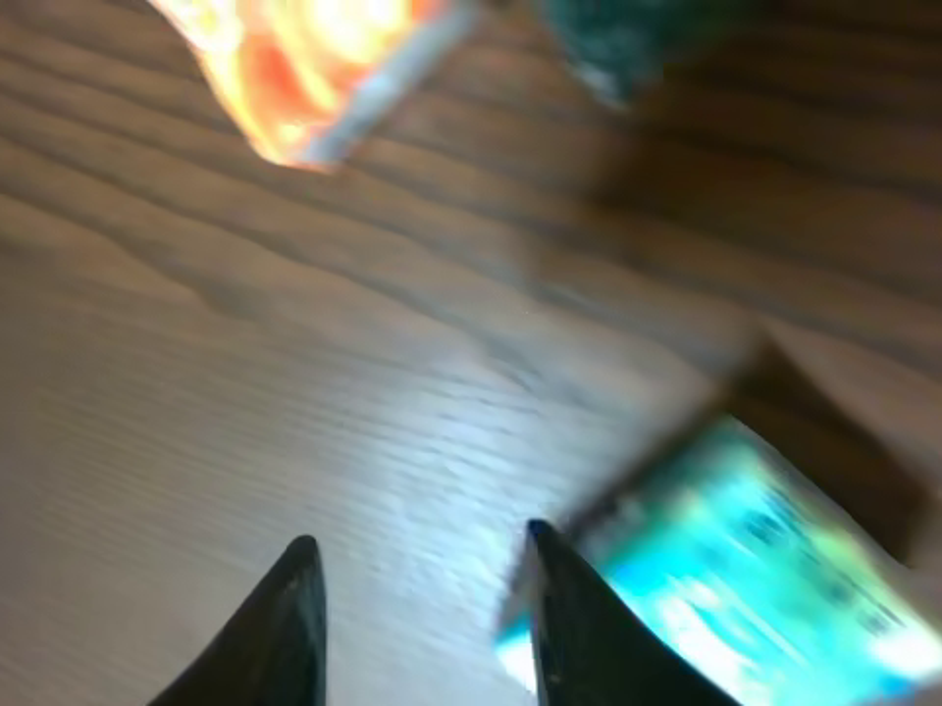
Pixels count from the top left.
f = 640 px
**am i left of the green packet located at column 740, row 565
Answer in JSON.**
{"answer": true}

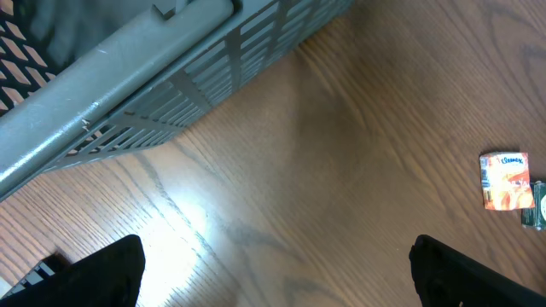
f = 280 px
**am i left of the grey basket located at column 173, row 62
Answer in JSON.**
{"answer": false}

